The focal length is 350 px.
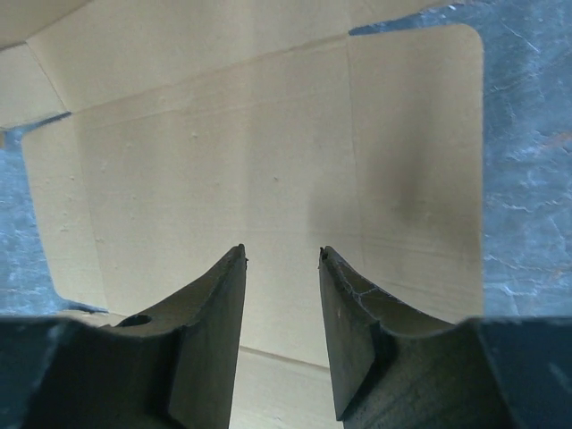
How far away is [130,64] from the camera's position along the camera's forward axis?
276 millimetres

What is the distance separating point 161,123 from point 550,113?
0.274 metres

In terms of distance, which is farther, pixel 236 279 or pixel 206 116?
pixel 206 116

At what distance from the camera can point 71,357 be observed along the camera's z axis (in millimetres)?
34

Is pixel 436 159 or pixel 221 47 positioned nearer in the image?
pixel 436 159

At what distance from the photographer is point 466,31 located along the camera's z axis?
22.0 centimetres

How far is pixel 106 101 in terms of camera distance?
288mm

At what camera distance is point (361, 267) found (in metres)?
0.256

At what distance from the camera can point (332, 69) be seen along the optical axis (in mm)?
241

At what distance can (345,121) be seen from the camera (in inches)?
9.59

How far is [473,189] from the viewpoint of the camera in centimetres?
23.1

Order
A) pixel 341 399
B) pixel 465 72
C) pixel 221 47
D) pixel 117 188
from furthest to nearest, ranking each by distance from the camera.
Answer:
pixel 117 188 > pixel 221 47 > pixel 465 72 > pixel 341 399

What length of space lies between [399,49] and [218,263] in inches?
7.62

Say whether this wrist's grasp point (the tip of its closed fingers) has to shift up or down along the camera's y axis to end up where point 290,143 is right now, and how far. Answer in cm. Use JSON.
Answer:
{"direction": "up", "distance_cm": 7.0}

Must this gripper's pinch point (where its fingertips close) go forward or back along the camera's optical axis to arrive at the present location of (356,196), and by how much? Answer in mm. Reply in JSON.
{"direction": "forward", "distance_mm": 100}

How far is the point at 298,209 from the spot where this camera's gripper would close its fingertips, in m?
0.115

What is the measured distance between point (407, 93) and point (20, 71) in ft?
1.073

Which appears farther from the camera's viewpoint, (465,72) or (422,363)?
(465,72)

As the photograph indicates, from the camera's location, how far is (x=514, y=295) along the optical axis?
0.782ft

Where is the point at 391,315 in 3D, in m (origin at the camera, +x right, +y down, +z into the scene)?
(0.024, 0.022, 0.078)

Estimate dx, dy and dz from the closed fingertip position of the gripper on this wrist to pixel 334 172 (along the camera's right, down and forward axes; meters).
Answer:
(0.037, -0.047, 0.101)

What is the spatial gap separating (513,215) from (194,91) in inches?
9.66

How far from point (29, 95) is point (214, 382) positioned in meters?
0.341

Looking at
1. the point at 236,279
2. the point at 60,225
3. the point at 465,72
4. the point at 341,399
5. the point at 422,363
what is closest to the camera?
the point at 422,363

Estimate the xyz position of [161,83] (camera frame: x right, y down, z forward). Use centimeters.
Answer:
(-9.8, -10.4, 27.4)

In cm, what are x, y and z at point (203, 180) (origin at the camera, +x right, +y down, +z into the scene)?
(-6.6, -2.8, 27.8)
